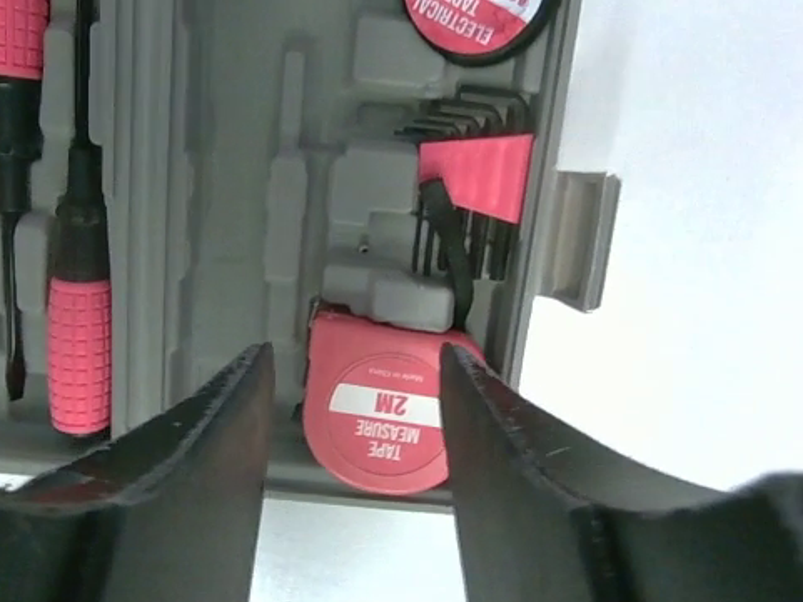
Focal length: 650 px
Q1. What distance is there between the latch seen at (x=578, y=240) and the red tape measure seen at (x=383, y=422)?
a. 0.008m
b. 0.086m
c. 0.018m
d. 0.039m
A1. b.

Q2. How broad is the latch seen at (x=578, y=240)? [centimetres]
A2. 1.9cm

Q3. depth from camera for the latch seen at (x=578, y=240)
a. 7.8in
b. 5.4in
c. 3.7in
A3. a.

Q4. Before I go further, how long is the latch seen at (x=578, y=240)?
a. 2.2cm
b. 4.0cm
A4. b.

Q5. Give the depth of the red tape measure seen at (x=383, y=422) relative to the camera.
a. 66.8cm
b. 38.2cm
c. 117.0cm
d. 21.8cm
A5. d.

